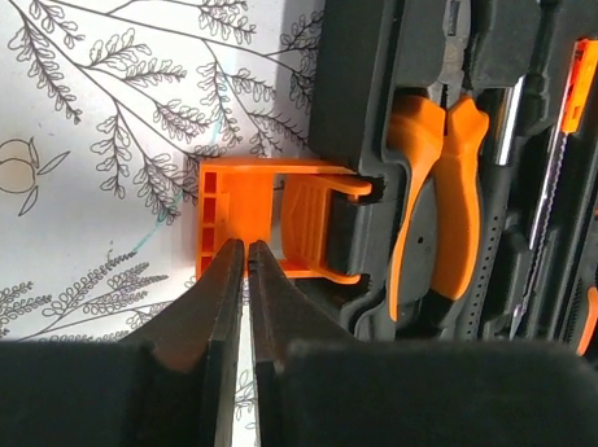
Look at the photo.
Q: The pliers at (441, 187) is on the left or the right of the end effector? Format: JSON
A: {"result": "right"}
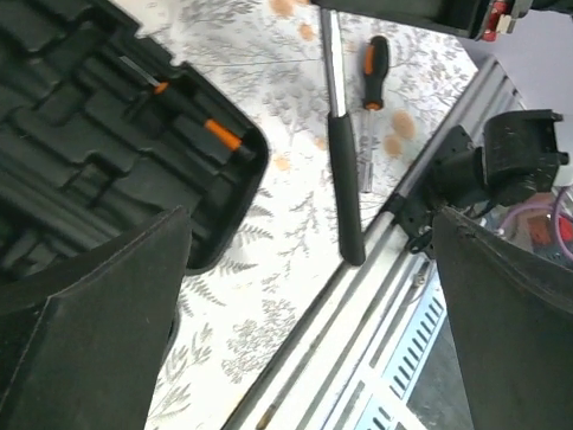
Q: The screwdriver at (375, 71) is on the left or the right of the end effector? Format: JSON
A: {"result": "right"}
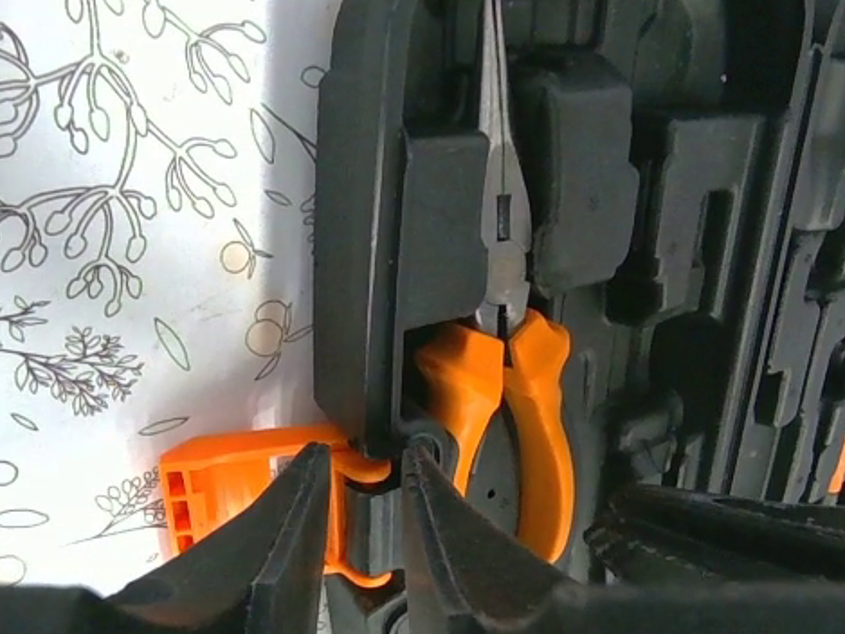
Q: The orange latch at (222, 494) is on the left or the right of the end effector? Format: JSON
A: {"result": "left"}
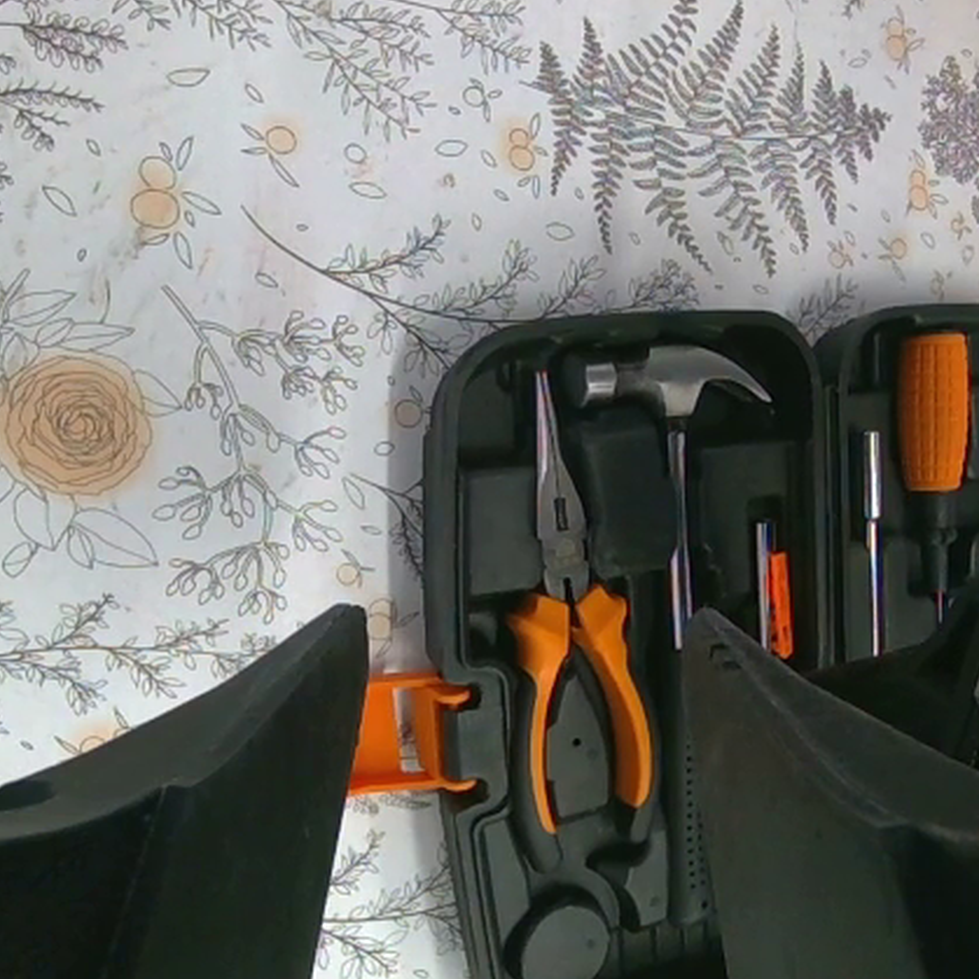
Q: The screwdriver at (931, 407) is on the left or the right of the end effector? Format: JSON
A: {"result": "right"}
